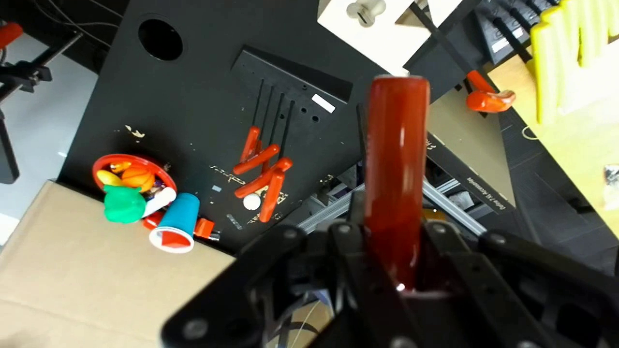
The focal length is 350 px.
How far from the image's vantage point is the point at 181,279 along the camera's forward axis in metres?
0.962

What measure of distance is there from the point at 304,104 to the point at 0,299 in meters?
0.770

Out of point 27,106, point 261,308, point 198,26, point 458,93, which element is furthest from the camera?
point 27,106

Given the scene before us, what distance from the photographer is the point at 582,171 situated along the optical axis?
0.741 meters

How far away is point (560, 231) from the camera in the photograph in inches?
72.16

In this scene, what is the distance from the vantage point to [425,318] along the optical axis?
8.8 cm

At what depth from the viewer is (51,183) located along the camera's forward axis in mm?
823

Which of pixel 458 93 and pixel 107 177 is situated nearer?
pixel 107 177

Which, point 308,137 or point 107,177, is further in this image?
point 107,177

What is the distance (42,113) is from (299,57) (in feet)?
3.592

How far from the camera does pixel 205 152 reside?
773mm

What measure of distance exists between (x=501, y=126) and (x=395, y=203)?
178.7 cm

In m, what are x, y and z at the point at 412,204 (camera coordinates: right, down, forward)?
(0.035, 0.010, 0.123)

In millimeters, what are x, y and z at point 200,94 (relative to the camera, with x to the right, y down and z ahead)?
(-210, -149, 665)

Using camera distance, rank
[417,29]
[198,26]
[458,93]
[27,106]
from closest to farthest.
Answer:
[417,29]
[198,26]
[458,93]
[27,106]

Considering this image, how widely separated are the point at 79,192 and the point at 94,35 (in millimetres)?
826

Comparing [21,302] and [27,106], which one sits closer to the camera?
[21,302]

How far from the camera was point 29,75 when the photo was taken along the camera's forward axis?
51.8cm

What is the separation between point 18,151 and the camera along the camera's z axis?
1.107 m

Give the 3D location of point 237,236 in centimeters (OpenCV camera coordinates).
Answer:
(-21.1, 17.5, 100.4)

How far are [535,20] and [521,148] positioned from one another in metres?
1.468

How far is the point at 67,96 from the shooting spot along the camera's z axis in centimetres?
130.1

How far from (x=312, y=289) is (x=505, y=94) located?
1.100 feet
